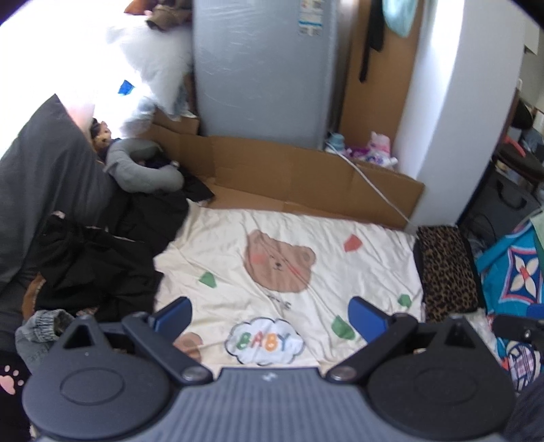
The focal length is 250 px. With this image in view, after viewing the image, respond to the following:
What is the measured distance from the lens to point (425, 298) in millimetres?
590

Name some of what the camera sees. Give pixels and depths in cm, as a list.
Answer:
- bear-print sheet (306, 244): 73.7 cm

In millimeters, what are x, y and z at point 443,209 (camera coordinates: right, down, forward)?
(584, -107, 704)

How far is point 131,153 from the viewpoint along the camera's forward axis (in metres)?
0.717

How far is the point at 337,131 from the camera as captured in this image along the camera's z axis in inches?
37.31

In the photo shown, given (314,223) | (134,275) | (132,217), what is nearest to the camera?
(134,275)

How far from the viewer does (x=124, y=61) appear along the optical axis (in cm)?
54.9

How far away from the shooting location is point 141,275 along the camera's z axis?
57.8 centimetres

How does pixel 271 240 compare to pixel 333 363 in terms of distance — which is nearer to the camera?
pixel 333 363

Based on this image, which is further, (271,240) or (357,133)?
(357,133)

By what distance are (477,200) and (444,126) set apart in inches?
18.26

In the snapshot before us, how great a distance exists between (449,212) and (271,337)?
71.0 centimetres

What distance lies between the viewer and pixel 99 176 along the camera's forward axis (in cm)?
61.5

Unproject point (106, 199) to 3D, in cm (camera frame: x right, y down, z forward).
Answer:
(-50.4, -12.7, 63.8)

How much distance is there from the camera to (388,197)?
2.372 ft

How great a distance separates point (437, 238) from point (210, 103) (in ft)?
2.821

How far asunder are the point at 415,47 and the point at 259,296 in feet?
3.259

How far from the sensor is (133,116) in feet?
2.190
